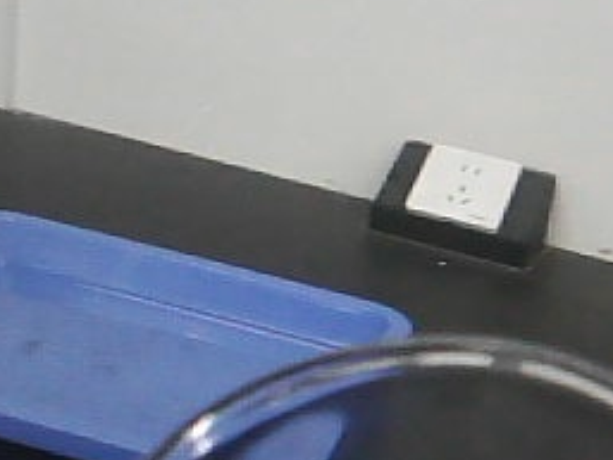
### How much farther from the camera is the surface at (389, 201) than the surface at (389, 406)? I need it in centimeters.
From the viewpoint, the surface at (389, 201) is farther than the surface at (389, 406) by approximately 95.7 centimeters.

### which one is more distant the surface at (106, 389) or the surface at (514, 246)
Comparing the surface at (514, 246) and the surface at (106, 389), the more distant object is the surface at (514, 246).

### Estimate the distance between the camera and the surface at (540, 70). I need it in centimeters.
Judging by eye, the surface at (540, 70) is 108.0 centimeters from the camera.

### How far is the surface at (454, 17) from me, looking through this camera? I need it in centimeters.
The surface at (454, 17) sits 110.0 centimeters from the camera.

